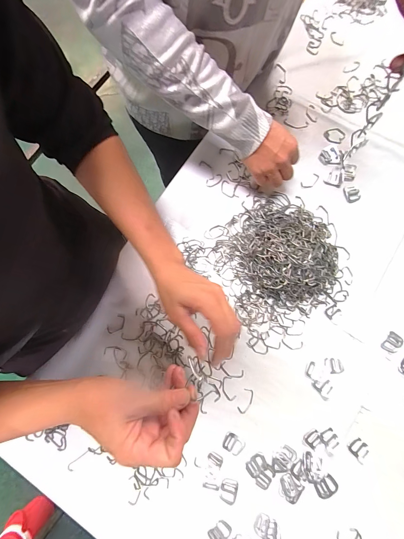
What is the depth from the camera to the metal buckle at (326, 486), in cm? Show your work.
Opposite edges: (316, 492), (336, 481)
Actual size across the line of sight ≈ 3.4 cm
Size in pixels = √((336 − 316)² + (492 − 481)²) = 23 px
Focal length ≈ 250 px
Depth = focal length × actual size ÷ size in pixels = 250 × 3.4 ÷ 23 = 37.0 cm
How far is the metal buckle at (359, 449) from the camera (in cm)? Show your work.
Opposite edges: (347, 445), (362, 463)
Actual size across the line of sight ≈ 3.7 cm
Size in pixels = √((362 − 347)² + (463 − 445)²) = 23 px
Depth = focal length × actual size ÷ size in pixels = 250 × 3.7 ÷ 23 = 40.2 cm
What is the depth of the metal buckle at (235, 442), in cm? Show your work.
Opposite edges: (224, 438), (242, 450)
Actual size across the line of sight ≈ 3.5 cm
Size in pixels = √((242 − 224)² + (450 − 438)²) = 22 px
Depth = focal length × actual size ÷ size in pixels = 250 × 3.5 ÷ 22 = 39.8 cm
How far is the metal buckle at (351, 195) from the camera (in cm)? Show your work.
Opposite edges: (343, 195), (360, 195)
Actual size across the line of sight ≈ 3.2 cm
Size in pixels = 360 − 343 = 17 px
Depth = focal length × actual size ÷ size in pixels = 250 × 3.2 ÷ 17 = 47.1 cm
